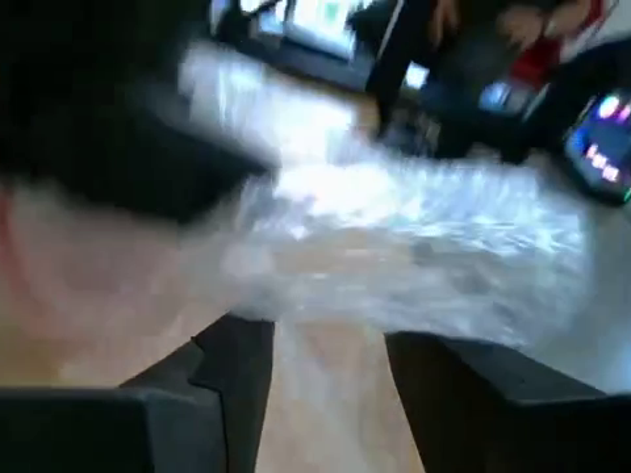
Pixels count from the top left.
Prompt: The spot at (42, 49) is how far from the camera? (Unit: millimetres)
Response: 120mm

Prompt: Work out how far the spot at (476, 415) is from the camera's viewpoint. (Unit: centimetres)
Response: 6cm

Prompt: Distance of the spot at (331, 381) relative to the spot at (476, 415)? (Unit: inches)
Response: 8in

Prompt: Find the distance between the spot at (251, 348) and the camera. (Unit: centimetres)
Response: 7cm

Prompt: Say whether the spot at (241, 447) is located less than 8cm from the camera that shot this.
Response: Yes

